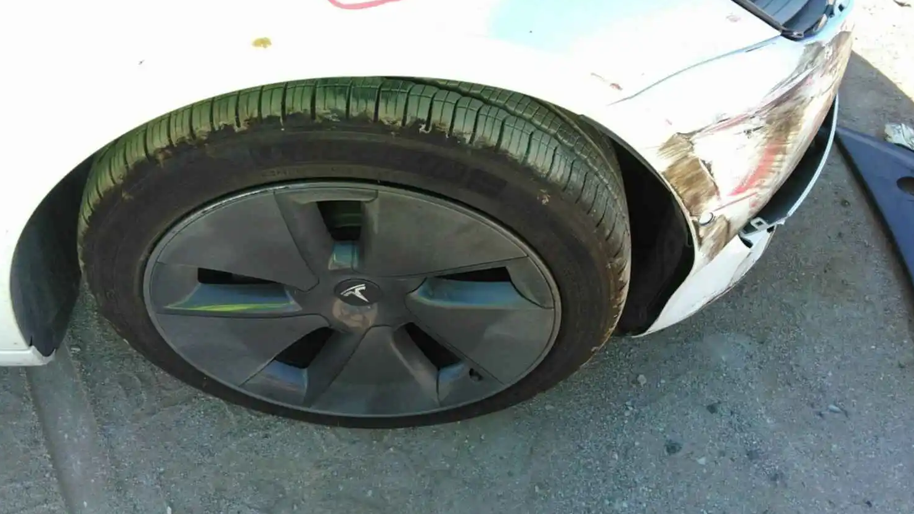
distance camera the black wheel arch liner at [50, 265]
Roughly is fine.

1.6 meters

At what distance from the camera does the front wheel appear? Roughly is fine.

1.5 meters

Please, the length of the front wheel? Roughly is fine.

0.7 meters

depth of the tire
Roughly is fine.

1.4 meters

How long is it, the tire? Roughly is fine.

0.6 meters

